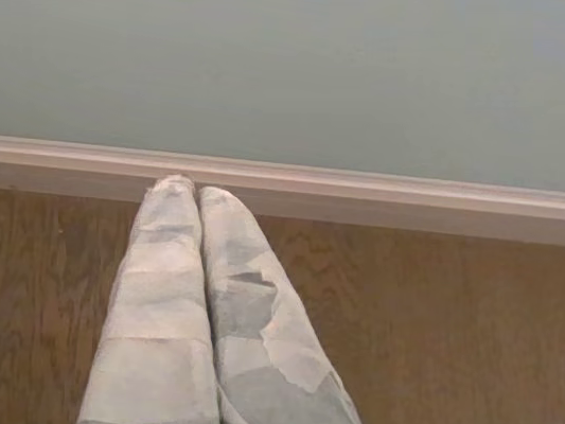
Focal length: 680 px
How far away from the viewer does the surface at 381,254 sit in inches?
32.2 inches

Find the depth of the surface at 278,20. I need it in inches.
22.0 inches

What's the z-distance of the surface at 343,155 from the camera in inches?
28.3 inches

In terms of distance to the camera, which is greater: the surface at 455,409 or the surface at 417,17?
The surface at 455,409

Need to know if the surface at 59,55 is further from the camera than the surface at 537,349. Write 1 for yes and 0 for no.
0

